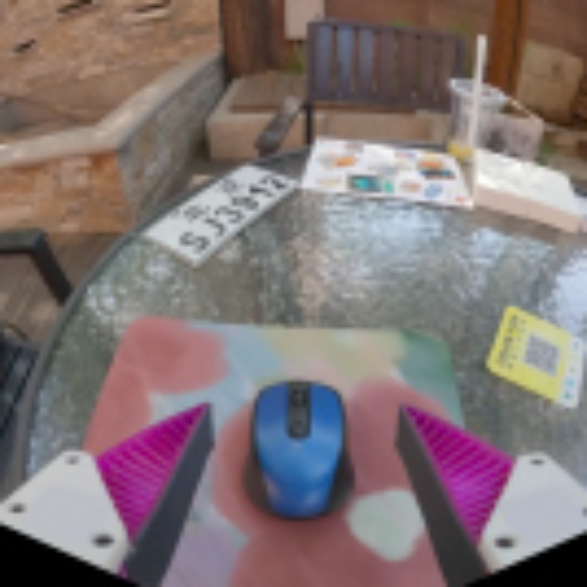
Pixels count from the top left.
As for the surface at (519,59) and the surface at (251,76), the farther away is the surface at (251,76).
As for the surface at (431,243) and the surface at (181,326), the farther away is the surface at (431,243).
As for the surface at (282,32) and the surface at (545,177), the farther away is the surface at (282,32).
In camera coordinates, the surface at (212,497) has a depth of 21 cm.
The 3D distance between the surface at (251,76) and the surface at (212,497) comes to 294 cm.
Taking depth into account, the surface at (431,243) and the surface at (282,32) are 300 cm apart.
